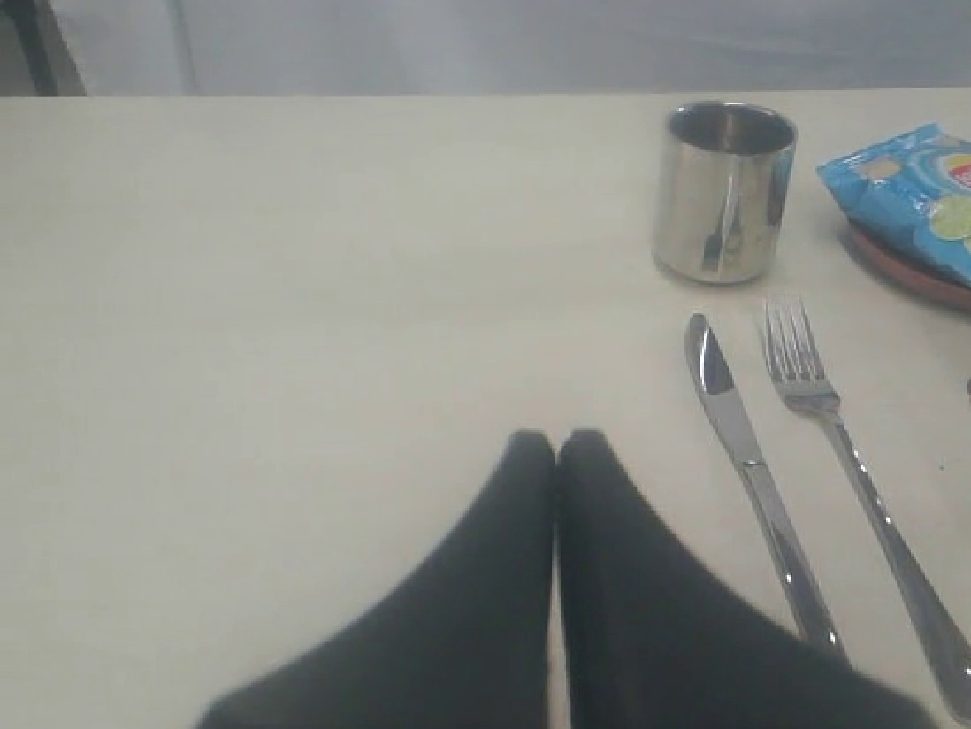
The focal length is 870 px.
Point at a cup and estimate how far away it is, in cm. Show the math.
Pixel: (701, 197)
Endpoints: (712, 281), (735, 104)
Span in pixels = √((735 − 712)² + (281 − 104)²) = 178 px
Physical span ≈ 9.6 cm
Depth = focal length × physical span / span in pixels = 870 × 9.6 / 178 = 46.9 cm
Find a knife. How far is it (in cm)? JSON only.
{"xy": [710, 368], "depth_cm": 40.5}
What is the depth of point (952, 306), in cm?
45.8
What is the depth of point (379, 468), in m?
0.351
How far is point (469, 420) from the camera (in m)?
0.375
